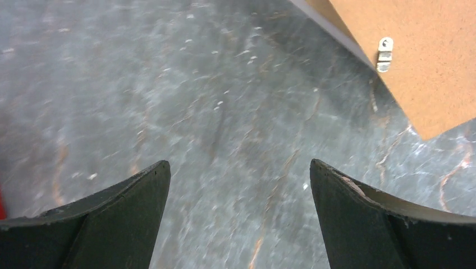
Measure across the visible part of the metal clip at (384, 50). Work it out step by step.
Real size ≈ 2.3 cm
Edges: (383, 71), (386, 37)
Apparent size = √((386 − 383)² + (71 − 37)²) = 34 px
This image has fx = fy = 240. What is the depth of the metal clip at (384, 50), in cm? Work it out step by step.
Distance = focal length × real size ÷ apparent size = 240 × 2.3 ÷ 34 = 16.2 cm
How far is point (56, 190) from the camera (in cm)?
30.5
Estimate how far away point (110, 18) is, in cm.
27.7
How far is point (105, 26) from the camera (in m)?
0.28
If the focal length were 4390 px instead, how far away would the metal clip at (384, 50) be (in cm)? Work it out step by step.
Distance = focal length × real size ÷ apparent size = 4390 × 2.3 ÷ 34 = 297.0 cm
